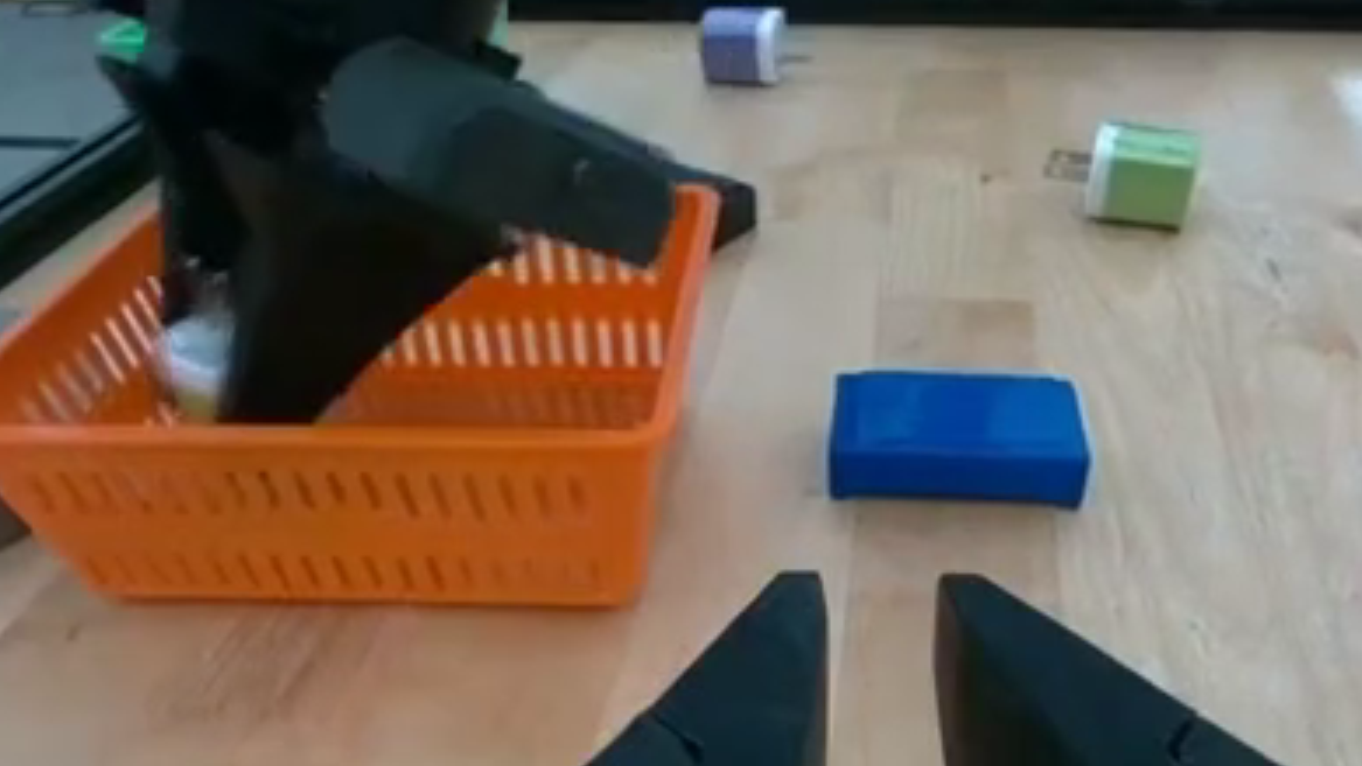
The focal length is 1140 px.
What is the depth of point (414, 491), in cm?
22.5
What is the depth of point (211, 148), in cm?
20.9
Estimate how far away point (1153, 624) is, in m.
0.245
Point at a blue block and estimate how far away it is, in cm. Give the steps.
Position in the image: (961, 438)
Edges: (831, 431), (1087, 442)
Size in the image = sqrt((1087 - 831)**2 + (442 - 431)**2) = 256 px
Real size ~ 6.1 cm
Depth = focal length * real size / size in the image = 1140 * 6.1 / 256 = 27.2 cm
